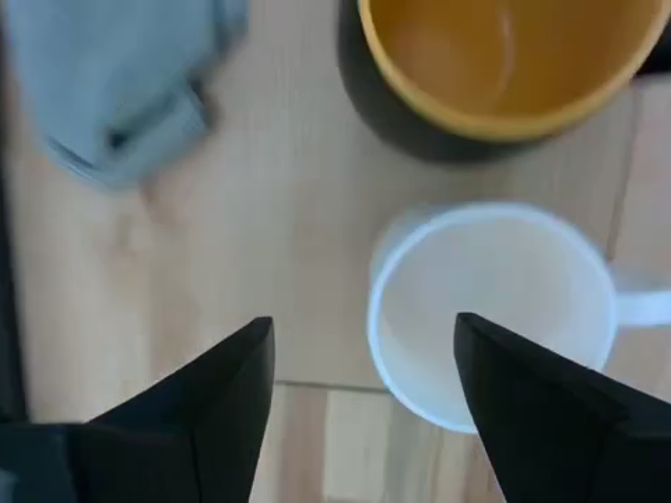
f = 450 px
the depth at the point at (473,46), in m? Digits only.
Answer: 0.274
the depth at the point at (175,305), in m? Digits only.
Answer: 0.324
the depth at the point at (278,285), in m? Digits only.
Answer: 0.316
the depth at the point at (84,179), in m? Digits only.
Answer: 0.304
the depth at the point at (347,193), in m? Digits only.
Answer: 0.302
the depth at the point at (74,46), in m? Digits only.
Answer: 0.274
